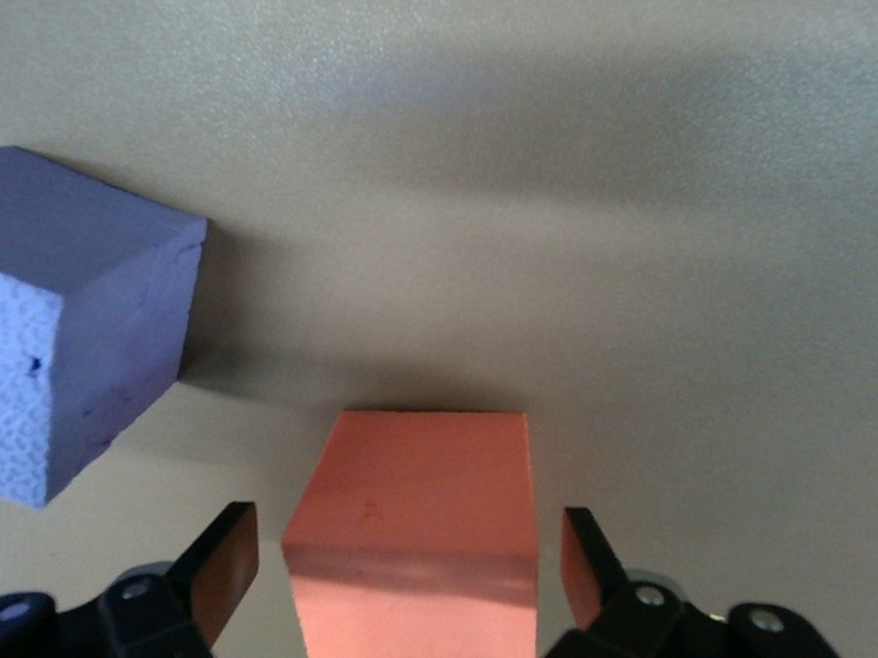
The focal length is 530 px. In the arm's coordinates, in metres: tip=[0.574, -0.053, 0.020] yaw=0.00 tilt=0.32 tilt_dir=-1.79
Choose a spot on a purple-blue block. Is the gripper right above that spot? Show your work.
Purple-blue block: at (84, 357)
Going straight down, the gripper lands at: (409, 535)
Error right in the image ≈ -0.065 m
Error up in the image ≈ 0.074 m
Image right, in the arm's axes = (cos(yaw), sin(yaw)) = (cos(0.00), sin(0.00)) = (1.000, 0.000)
Image up, in the arm's axes = (-sin(yaw), cos(yaw)) = (0.000, 1.000)
Move = error right × image right + error up × image up = -0.065 × (1.000, 0.000) + 0.074 × (0.000, 1.000) = (-0.065, 0.074) m
Target = tip + move = (0.574, -0.053) + (-0.065, 0.074) = (0.509, 0.021) m
Length of the move = √((-0.065)² + 0.074²) = 0.098 m
Lined up (within 0.02 m)? 0.098 ≥ 0.02, so no
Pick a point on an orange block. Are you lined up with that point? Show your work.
Orange block: at (410, 507)
Going straight down, the gripper lands at: (409, 535)
Error right in the image ≈ 0.003 m
Error up in the image ≈ 0.027 m
Image right, in the arm's axes = (cos(yaw), sin(yaw)) = (cos(0.00), sin(0.00)) = (1.000, 0.000)
Image up, in the arm's axes = (-sin(yaw), cos(yaw)) = (0.000, 1.000)
Move = error right × image right + error up × image up = 0.003 × (1.000, 0.000) + 0.027 × (0.000, 1.000) = (0.003, 0.027) m
Target = tip + move = (0.574, -0.053) + (0.003, 0.027) = (0.577, -0.026) m
Length of the move = √(0.003² + 0.027²) = 0.027 m
Lined up (within 0.02 m)? 0.027 ≥ 0.02, so no
